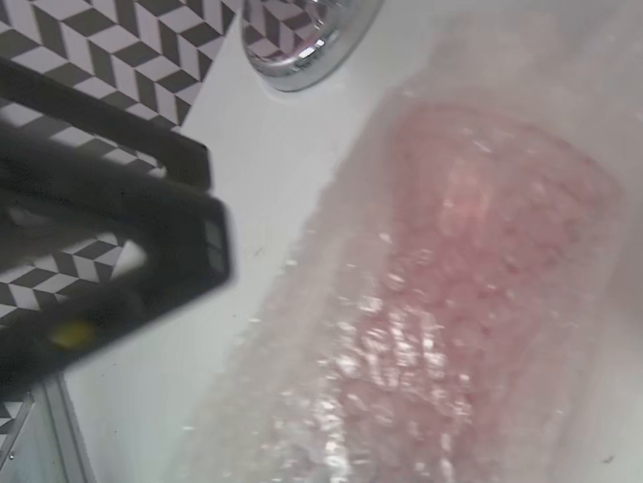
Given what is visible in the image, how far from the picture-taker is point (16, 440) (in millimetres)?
524

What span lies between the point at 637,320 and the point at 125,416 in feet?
1.251

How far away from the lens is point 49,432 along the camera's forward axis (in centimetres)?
46.9

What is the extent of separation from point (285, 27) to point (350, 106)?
8.9cm

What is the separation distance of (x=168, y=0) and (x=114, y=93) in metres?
0.095

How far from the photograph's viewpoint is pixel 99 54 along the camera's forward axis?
0.470 meters

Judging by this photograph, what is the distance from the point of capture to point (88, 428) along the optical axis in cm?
41.8

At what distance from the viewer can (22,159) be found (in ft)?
0.260

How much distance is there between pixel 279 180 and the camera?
340mm

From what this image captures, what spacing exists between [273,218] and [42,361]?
25.2 cm

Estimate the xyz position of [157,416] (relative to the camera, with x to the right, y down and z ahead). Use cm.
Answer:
(-12.6, 12.9, 35.5)

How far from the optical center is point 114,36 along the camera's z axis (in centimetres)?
46.8

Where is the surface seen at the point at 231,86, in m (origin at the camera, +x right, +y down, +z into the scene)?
(-0.072, -0.120, 0.423)

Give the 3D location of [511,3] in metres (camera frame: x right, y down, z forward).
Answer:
(0.105, -0.118, 0.250)

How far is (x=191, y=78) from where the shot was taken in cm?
50.7

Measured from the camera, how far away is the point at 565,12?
225 mm
